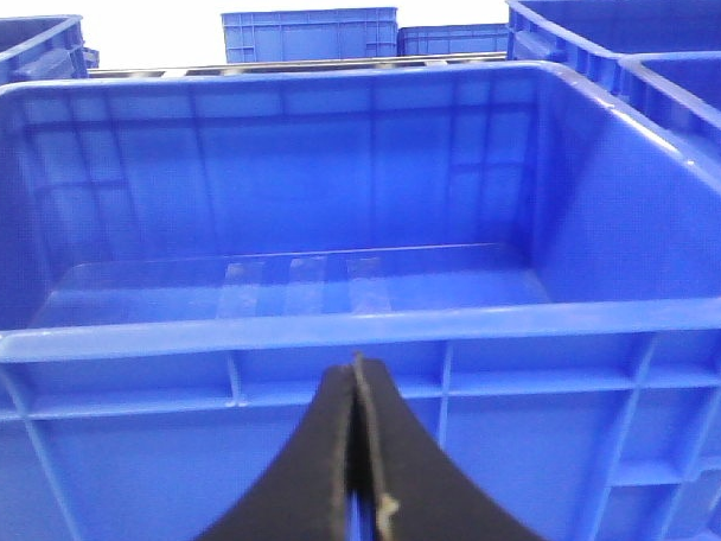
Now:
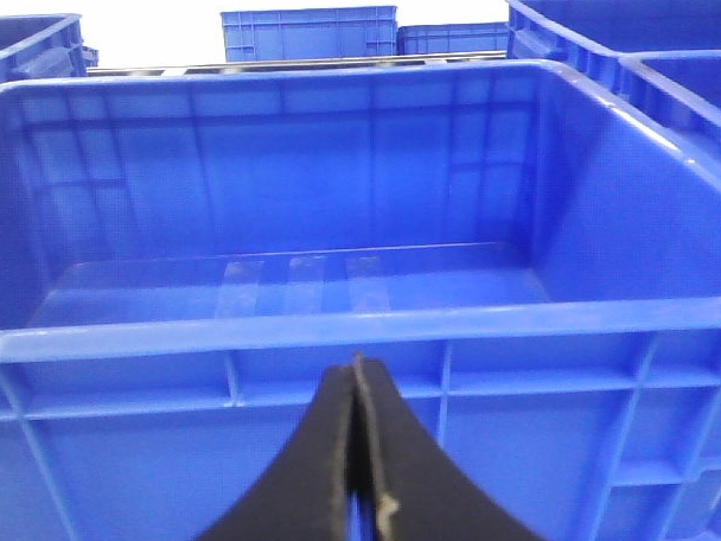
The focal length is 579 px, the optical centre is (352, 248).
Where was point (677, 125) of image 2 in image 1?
[676, 126]
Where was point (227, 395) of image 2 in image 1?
[229, 395]
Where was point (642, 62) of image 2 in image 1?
[641, 63]
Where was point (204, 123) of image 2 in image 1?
[205, 125]
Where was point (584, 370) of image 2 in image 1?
[583, 371]
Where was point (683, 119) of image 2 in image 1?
[682, 120]
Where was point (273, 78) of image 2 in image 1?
[274, 80]
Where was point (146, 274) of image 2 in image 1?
[147, 275]
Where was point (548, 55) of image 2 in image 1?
[548, 56]
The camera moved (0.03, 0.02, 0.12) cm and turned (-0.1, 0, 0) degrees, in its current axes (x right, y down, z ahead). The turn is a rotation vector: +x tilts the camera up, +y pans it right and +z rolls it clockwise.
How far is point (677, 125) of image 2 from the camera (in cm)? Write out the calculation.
In image 1: (676, 126)
Lens distortion: small
With the camera's turn undone = (676, 126) rotated by (0.1, 0, 0) degrees = (676, 125)
Parallax in x = 676 - 677 = -1 px, too small to triangulate
Depth by eye ≈ 34.4 cm
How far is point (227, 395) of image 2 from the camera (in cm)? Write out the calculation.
In image 1: (229, 395)
Lens distortion: small
With the camera's turn undone = (229, 395) rotated by (0.1, 0, 0) degrees = (229, 394)
Parallax in x = 229 - 227 = 2 px, too small to triangulate
Depth by eye ≈ 18.3 cm
